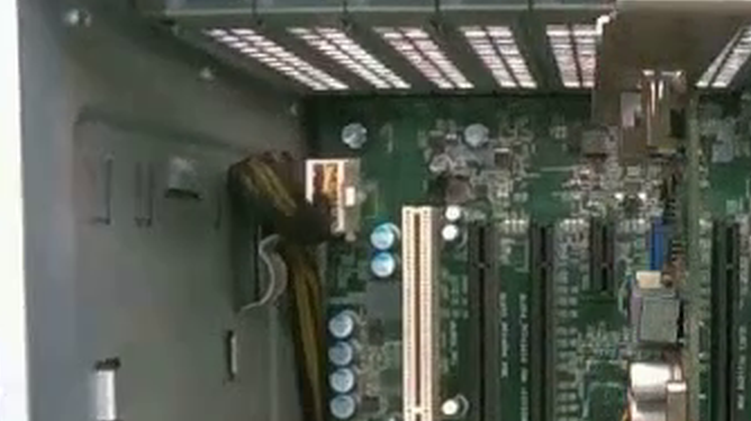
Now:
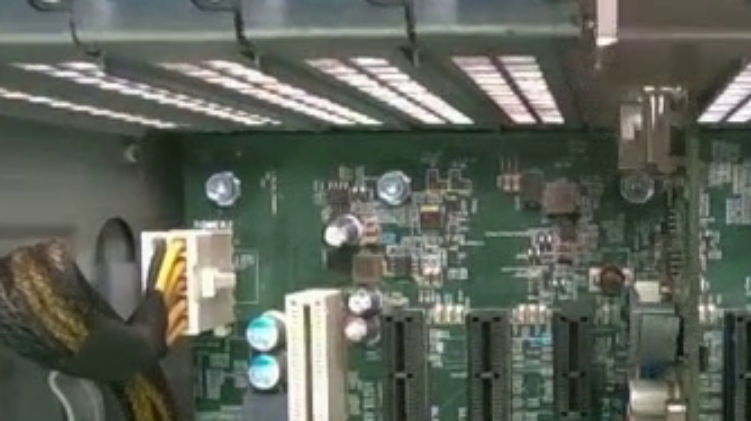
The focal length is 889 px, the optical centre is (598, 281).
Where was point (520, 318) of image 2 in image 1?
[565, 229]
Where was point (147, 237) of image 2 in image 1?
[310, 163]
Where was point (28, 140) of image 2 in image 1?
[247, 89]
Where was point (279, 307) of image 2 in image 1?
[395, 218]
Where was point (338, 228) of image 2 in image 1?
[436, 164]
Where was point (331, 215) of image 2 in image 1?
[431, 154]
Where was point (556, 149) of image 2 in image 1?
[590, 108]
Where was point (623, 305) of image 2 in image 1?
[640, 220]
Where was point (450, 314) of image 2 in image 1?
[515, 225]
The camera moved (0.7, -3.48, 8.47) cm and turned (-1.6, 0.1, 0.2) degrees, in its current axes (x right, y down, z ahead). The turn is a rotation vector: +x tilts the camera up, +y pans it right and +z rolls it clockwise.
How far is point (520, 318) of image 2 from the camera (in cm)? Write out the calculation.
Same point in image 1: (565, 229)
Lens distortion: small
With the camera's turn undone = (565, 229) rotated by (1.6, -0.1, -0.2) degrees = (563, 204)
Disparity in y = 204 - 318 = -114 px
Pixels from centre = 204 - 281 = -77 px
Depth = (focal length * move down - pixels from centre * move ahead) / disparity = (889 * (-3.48) - (-77) * 8.47) / (-114) = (-3093.72 - (-652.19)) / (-114) = -2441.53 / (-114) = 21.4 cm
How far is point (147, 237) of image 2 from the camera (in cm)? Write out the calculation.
Same point in image 1: (310, 163)
Lens distortion: small
With the camera's turn undone = (310, 163) rotated by (1.6, -0.1, -0.2) degrees = (307, 139)
Disparity in x = 307 - 147 = 160 px
Pixels from centre = 307 - 598 = -291 px
Depth = (focal length * move right - pixels from centre * move ahead) / disparity = (889 * 0.7 - (-291) * 8.47) / 160 = (622.3 - (-2464.77)) / 160 = 3087.07 / 160 = 19.3 cm
